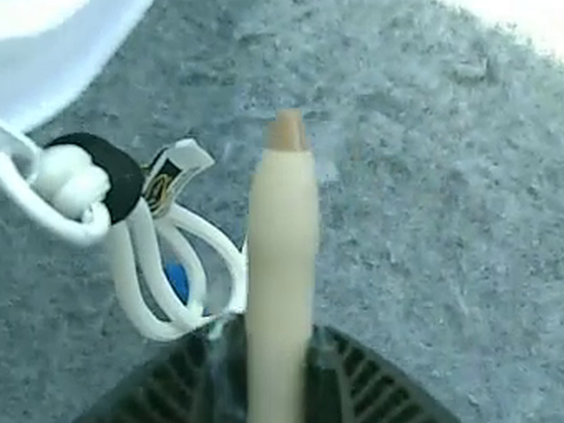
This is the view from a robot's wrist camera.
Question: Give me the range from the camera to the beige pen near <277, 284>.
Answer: around 12 centimeters

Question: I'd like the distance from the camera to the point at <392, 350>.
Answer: around 26 centimeters

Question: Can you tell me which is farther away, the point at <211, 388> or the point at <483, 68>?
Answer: the point at <483, 68>

